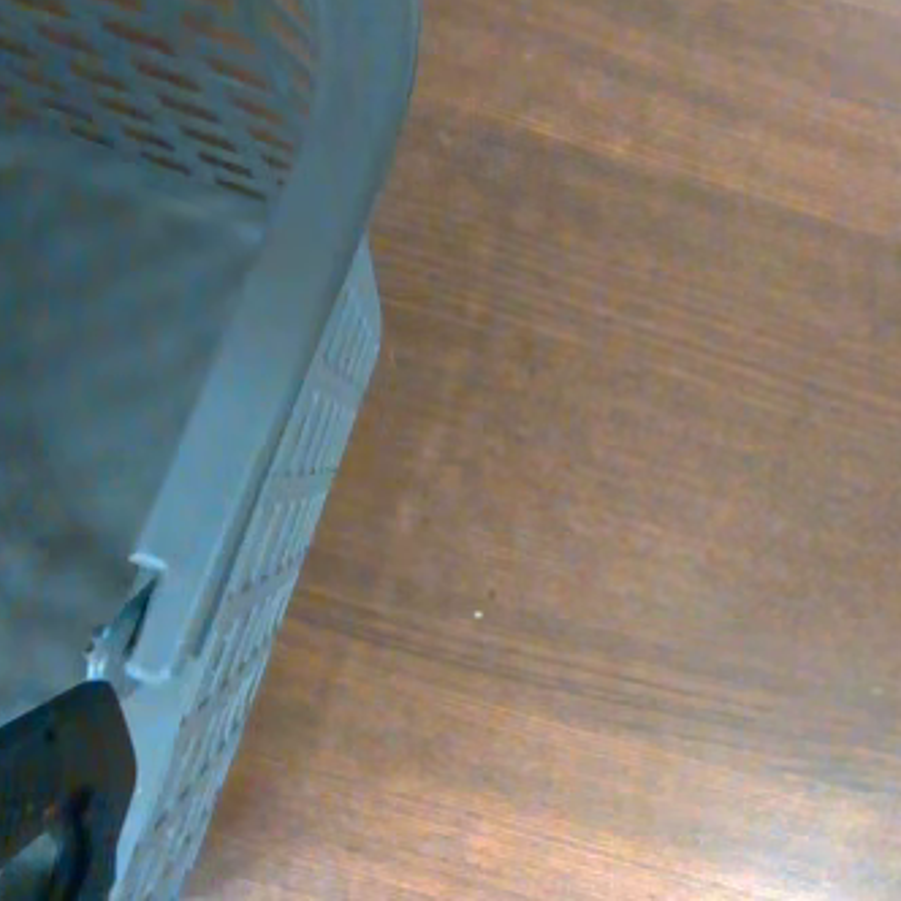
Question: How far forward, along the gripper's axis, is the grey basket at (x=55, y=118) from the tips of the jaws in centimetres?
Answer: 33.9

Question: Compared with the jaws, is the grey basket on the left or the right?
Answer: left

